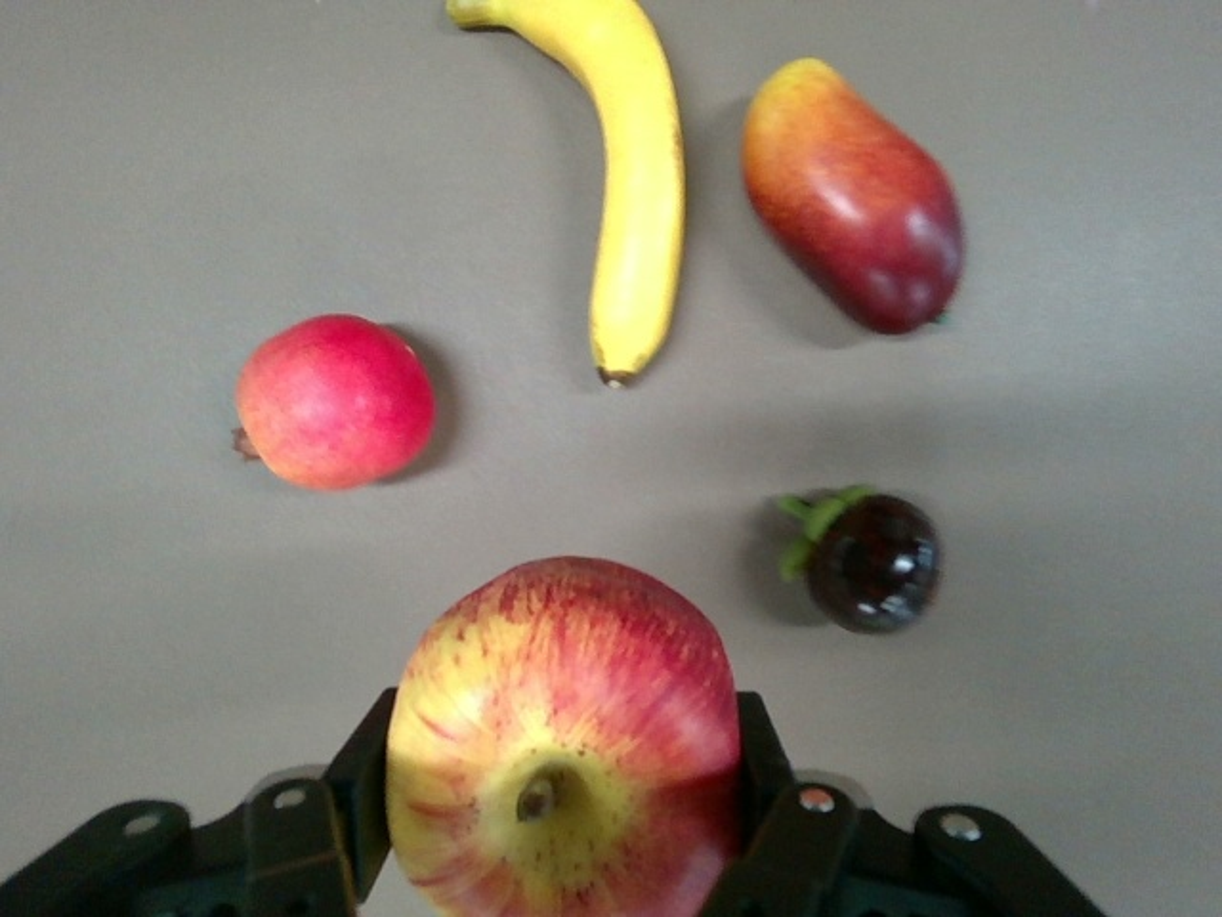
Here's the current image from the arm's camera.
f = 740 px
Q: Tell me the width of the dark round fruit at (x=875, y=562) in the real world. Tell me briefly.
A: Around 58 mm, I'd say.
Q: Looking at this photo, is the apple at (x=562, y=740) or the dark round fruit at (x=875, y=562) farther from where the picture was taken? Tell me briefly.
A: My answer is the dark round fruit.
